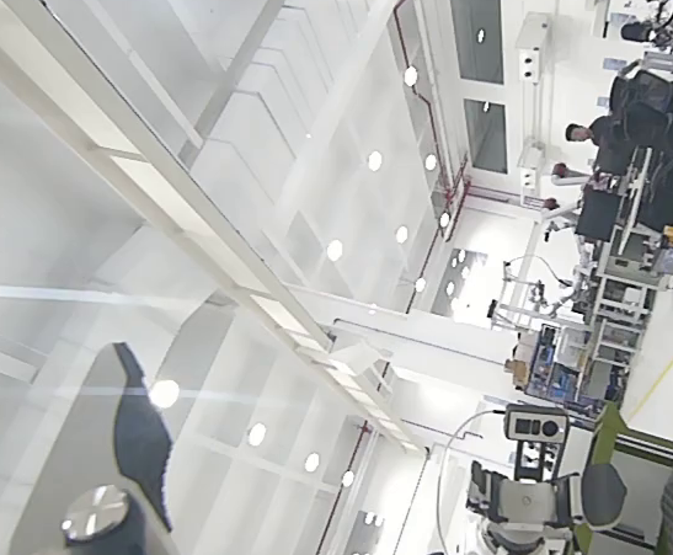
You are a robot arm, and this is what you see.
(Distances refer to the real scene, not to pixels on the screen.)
distance from pixel x=406, y=521 to pixel x=338, y=447: 1.20 m.
sensor-to-pixel x=537, y=112 distance: 6.53 m.
distance camera to pixel x=404, y=462: 7.09 m.
